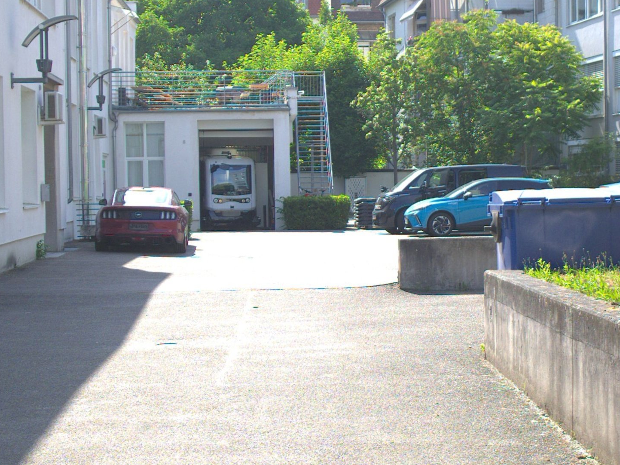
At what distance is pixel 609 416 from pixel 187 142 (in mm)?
40295

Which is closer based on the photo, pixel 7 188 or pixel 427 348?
pixel 427 348

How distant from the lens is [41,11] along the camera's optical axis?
2661cm

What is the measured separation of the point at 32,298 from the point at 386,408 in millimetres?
9788

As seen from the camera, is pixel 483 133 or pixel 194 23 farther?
pixel 194 23

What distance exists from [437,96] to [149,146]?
1205cm

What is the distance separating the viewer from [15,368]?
12517mm

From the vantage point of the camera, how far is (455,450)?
8.35 m

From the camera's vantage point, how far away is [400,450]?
8485 mm

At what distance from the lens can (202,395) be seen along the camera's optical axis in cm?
1073

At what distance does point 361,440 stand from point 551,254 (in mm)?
3570

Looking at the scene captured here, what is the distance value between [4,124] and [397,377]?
14.0 meters

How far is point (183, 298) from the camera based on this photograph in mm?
18623

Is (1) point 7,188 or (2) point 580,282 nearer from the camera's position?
(2) point 580,282

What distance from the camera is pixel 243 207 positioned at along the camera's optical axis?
49195 millimetres

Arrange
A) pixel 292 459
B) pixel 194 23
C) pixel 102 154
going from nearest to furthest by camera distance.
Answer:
pixel 292 459
pixel 102 154
pixel 194 23

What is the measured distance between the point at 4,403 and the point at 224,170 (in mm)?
38904

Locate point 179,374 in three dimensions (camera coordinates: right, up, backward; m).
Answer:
(-1.05, -1.14, -11.90)

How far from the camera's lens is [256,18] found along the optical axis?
78.9m

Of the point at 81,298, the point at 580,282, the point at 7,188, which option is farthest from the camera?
the point at 7,188

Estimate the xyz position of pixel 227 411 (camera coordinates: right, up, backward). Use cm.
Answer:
(-55, -120, -997)

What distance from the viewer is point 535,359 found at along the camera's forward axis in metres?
9.93

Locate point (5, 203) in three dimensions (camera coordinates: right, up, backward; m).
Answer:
(-4.91, 0.47, -23.79)
